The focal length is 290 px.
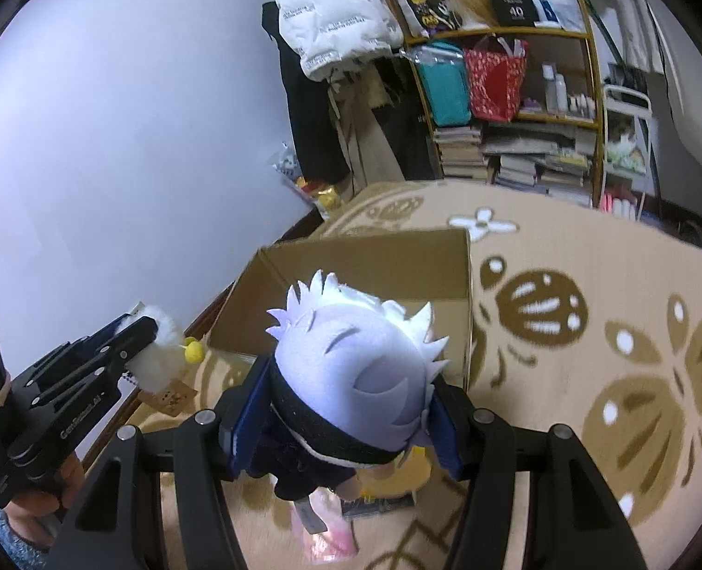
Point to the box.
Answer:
(368, 267)

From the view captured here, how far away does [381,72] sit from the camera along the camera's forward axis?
0.899m

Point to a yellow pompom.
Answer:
(194, 351)

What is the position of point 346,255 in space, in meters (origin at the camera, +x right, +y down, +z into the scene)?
(-0.005, -0.032, 0.305)

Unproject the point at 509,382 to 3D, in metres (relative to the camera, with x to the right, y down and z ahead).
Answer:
(0.154, 0.094, 0.234)

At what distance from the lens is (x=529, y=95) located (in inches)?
28.73

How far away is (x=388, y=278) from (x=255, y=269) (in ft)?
0.512

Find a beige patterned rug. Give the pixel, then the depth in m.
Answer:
(576,267), 0.280 m

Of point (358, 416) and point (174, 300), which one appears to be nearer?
point (358, 416)

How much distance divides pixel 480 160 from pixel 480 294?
869mm

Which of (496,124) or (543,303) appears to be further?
(496,124)

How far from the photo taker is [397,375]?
9.1cm

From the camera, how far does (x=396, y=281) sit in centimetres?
31.8

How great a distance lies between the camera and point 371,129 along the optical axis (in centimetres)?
100.8

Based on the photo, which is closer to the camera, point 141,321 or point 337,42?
point 141,321

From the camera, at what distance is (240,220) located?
3.810ft

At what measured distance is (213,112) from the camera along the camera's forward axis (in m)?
0.898

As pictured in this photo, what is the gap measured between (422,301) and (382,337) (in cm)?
24.4

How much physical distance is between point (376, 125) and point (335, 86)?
230 mm

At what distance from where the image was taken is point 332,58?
61.3 centimetres

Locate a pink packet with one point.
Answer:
(331,535)
